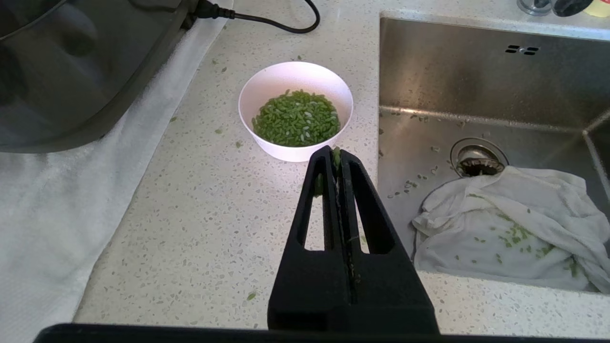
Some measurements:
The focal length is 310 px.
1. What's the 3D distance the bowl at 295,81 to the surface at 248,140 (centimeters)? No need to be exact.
Looks like 9 cm.
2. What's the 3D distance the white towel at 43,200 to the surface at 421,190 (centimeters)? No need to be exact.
Looks like 54 cm.
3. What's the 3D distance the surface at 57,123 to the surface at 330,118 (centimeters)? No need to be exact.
Looks like 26 cm.
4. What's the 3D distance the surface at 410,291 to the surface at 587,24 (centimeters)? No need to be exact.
Looks like 65 cm.
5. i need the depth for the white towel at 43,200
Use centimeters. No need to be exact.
About 32 cm from the camera.
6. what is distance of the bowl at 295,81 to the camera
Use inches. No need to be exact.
It's about 15 in away.
